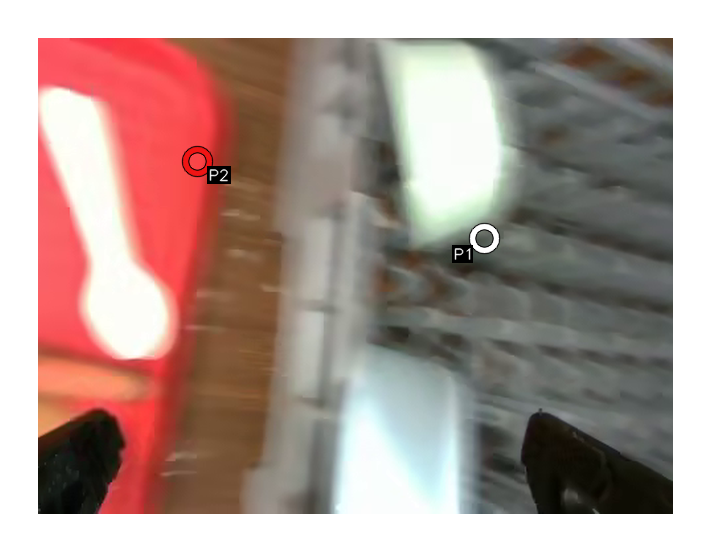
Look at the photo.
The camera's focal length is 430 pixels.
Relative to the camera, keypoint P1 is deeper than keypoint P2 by 8.5 cm.
